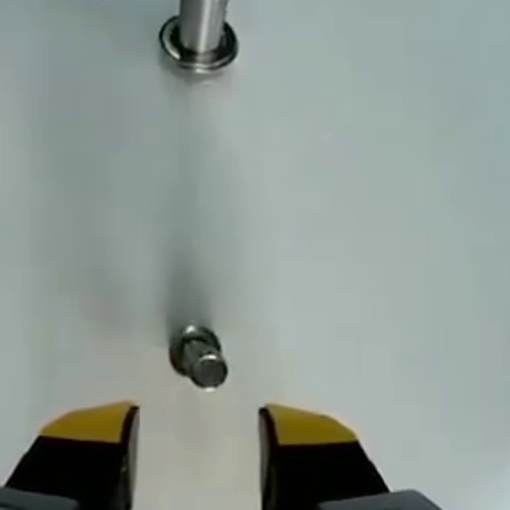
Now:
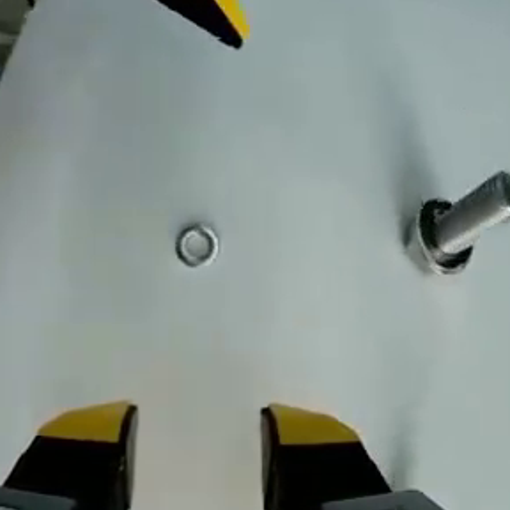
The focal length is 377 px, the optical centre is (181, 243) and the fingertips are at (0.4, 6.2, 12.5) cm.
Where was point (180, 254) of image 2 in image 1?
out of view
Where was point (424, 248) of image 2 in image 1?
[177, 57]
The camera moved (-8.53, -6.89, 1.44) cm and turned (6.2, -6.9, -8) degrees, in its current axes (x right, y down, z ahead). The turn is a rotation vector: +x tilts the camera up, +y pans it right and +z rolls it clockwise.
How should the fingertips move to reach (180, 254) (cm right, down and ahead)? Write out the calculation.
Same point in image 1: out of view, so can't triangulate
Depth by eye ≈ 16.8 cm
Right of the camera = (x − centre x) × depth / focal length = (180 − 181) × 16.8 / 377 = 0.0 cm
Down from the camera = (y − centre y) × depth / focal length = (254 − 243) × 16.8 / 377 = 0.5 cm
Offset = (right, down, depth) − fingertips = (0.0, 0.5, 16.8) − (0.4, 6.2, 12.5) = (-0.4, -5.7, 4.3) cm
Between the fingers? no
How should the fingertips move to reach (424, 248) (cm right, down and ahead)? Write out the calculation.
Same point in image 1: (177, 57)
Lens distortion: too large to triangulate
Depth by eye ≈ 14.7 cm
Right of the camera ≈ 11.1 cm
Down from the camera ≈ 0.2 cm
Offset = (right, down, depth) − fingertips = (11.1, 0.2, 14.7) − (0.4, 6.2, 12.5) = (10.7, -6.0, 2.2) cm
Between the fingers? no
